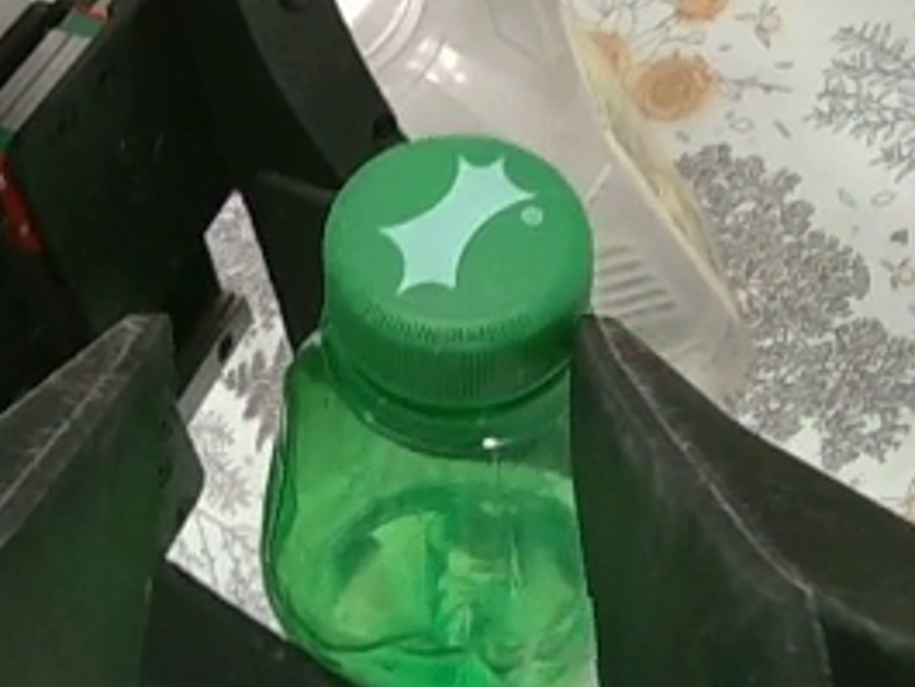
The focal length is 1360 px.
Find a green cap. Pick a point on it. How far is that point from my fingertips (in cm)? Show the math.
Where the fingertips would meet: at (368, 352), depth ~ 14.9 cm
Green cap: at (460, 246), depth ~ 14.5 cm
Ahead = object depth - fingertip depth = 14.5 - 14.9 = -0.4 cm
Right of the fingertips ~ 1.0 cm
Down from the fingertips ~ -1.2 cm
Total distance = sqrt(ahead**2 + right**2 + down**2) = sqrt((-0.4)**2 + 1.0**2 + (-1.2)**2) = 1.6 cm
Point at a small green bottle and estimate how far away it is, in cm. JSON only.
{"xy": [422, 523], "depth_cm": 17.1}
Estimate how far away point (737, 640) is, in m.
0.078
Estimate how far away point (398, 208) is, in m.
0.149
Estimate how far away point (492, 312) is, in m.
0.140
